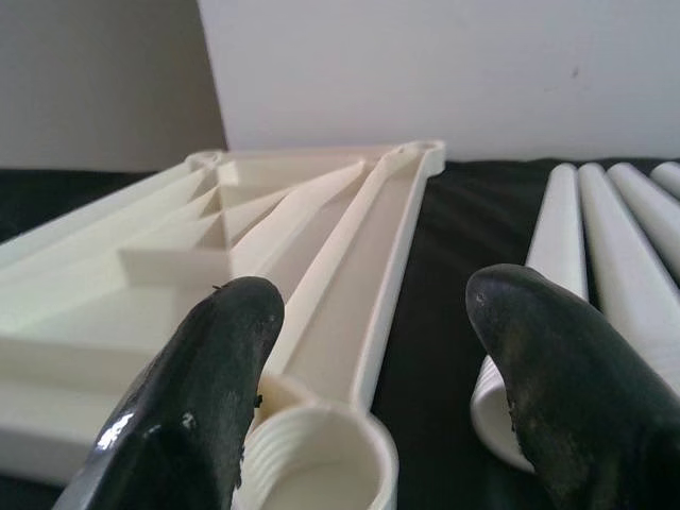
Point (480, 321) and point (544, 423): which one is nearer to the camera? Answer: Point (544, 423)
For this photo, is point (500, 350) or point (623, 349) closer to the camera? Answer: Point (623, 349)
Camera distance of point (561, 392)? Roughly is fine. Answer: Approximately 3 in
From the camera, how far is point (546, 353)? Roughly is fine. Answer: Approximately 3 in
